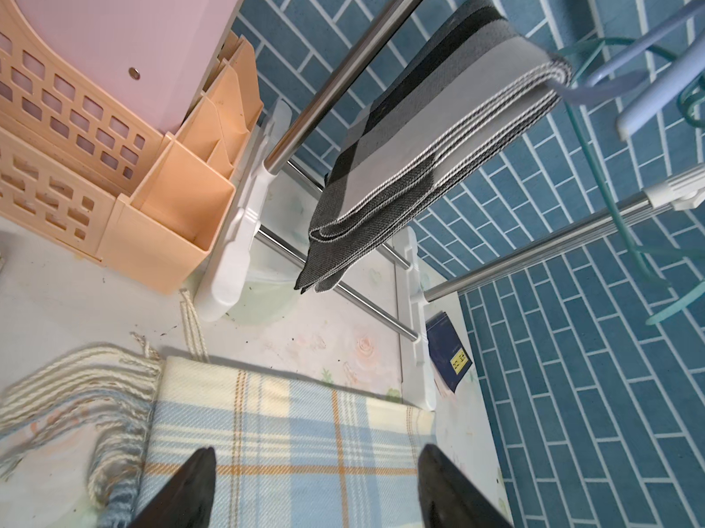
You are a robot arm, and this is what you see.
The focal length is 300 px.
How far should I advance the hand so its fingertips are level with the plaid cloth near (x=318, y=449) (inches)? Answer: 6.0 inches ahead.
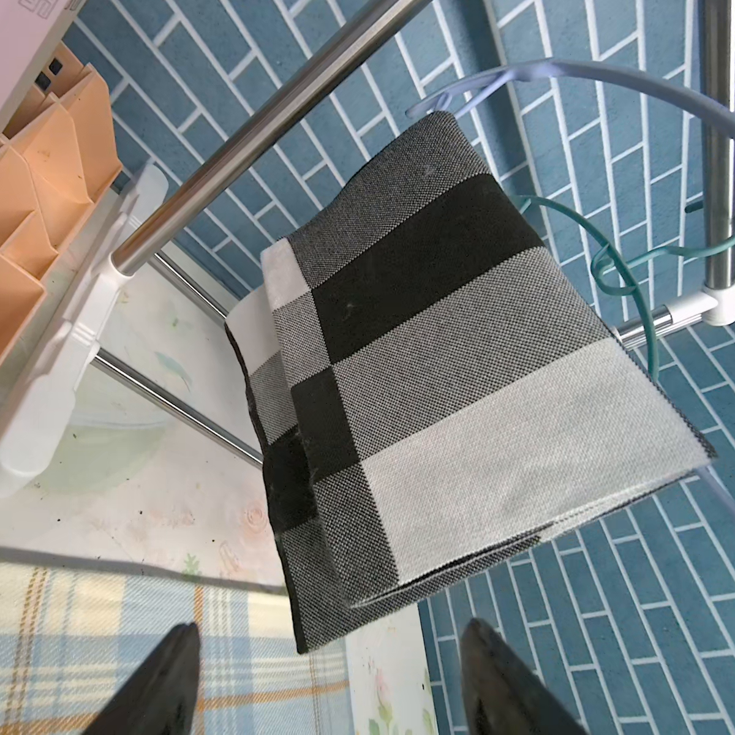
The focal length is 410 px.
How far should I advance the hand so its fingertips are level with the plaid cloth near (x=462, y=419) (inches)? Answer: 6.0 inches ahead.
